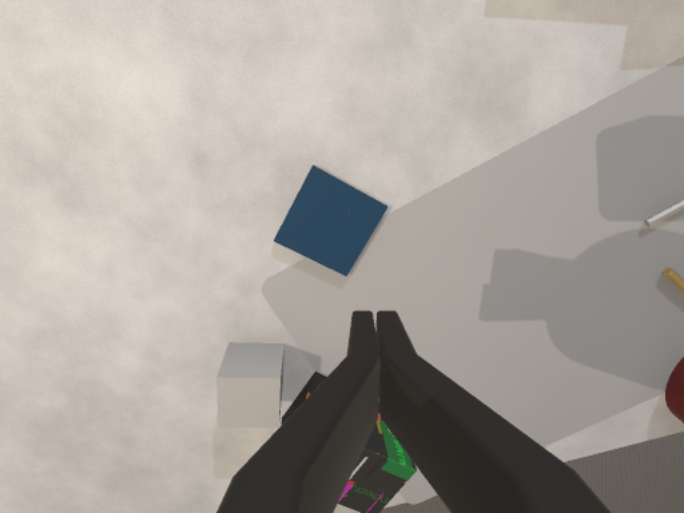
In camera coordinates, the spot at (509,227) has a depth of twenty-four centimetres.
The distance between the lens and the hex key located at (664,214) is twenty-four centimetres.
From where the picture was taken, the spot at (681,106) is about twenty-two centimetres away.
